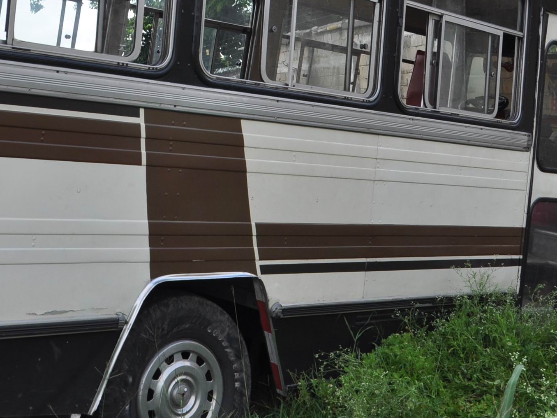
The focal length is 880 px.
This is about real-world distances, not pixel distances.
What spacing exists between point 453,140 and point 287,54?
4.50 ft

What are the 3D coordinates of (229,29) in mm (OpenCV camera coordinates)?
(-232, -841, 4094)

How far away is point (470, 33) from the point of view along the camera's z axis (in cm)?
526

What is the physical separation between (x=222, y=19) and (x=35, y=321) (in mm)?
1626

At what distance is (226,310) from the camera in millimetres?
4169

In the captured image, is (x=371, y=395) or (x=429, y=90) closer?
(x=371, y=395)

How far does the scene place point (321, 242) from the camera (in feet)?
14.7

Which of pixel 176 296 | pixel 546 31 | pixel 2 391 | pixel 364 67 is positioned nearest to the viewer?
pixel 2 391

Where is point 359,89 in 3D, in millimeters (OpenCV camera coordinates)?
(419, -627, 4635)

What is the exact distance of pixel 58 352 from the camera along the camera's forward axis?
3.43m

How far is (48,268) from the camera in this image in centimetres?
338

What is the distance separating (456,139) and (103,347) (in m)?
2.58

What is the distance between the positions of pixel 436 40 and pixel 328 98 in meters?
0.96

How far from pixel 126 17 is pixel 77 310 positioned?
3.99 ft

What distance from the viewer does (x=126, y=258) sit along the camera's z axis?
3.62 metres

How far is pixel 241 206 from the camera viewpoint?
4040 millimetres

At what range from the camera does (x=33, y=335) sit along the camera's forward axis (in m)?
3.33

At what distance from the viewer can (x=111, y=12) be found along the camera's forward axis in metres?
3.54

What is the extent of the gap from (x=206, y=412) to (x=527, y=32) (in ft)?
10.5

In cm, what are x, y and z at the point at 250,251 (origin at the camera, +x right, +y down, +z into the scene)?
(-13, 19, 410)

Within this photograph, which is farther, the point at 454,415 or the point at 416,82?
the point at 416,82

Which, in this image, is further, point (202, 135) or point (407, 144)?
point (407, 144)

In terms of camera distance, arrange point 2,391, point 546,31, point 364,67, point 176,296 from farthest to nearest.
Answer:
point 546,31, point 364,67, point 176,296, point 2,391
